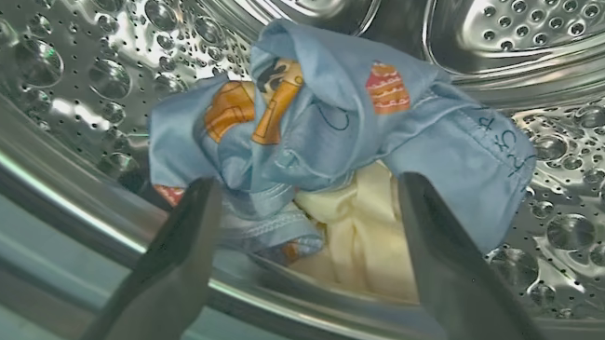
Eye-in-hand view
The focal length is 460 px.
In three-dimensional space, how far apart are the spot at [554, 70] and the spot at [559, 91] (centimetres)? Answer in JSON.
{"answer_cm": 1.6}

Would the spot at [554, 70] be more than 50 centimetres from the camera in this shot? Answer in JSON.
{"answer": false}

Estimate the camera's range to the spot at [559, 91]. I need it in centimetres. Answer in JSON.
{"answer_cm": 31.6}

